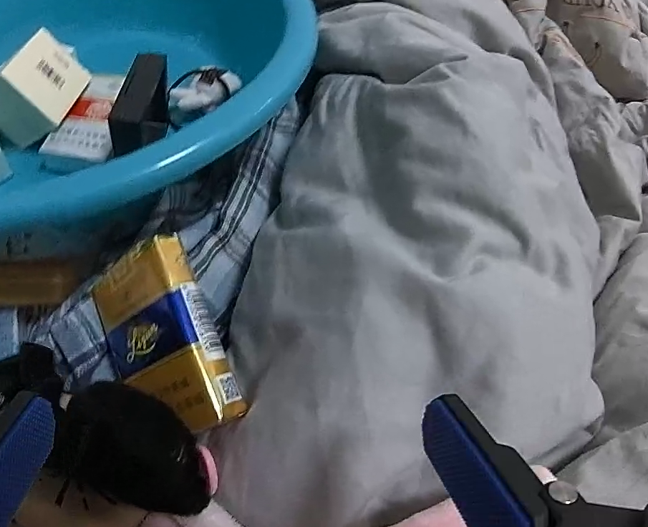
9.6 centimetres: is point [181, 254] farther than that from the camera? Yes
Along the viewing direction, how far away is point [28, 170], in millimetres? Approximately 266 millimetres
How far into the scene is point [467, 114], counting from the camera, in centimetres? Approximately 19.4 centimetres
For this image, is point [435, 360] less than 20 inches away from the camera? Yes
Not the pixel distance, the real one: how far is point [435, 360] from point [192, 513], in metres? Approximately 0.109 metres
